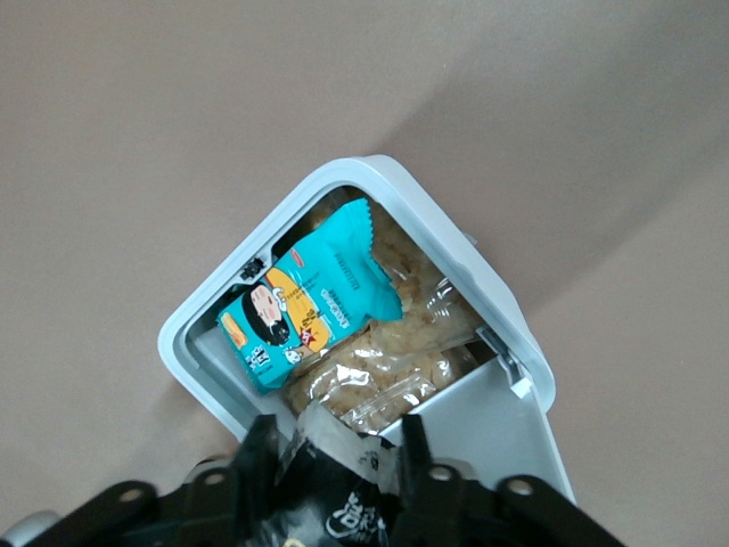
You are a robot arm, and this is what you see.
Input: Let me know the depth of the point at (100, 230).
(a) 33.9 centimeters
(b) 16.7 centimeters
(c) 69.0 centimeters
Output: a
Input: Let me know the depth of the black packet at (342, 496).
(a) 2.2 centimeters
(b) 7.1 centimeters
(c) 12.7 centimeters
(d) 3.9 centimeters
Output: c
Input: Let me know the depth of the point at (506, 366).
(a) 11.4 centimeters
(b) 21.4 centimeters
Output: b
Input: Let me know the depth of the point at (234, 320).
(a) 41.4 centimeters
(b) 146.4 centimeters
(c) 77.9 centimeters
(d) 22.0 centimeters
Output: d
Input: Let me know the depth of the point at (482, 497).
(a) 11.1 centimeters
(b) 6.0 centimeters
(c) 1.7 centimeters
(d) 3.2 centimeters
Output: a
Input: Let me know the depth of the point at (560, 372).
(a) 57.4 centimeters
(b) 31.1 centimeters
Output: b
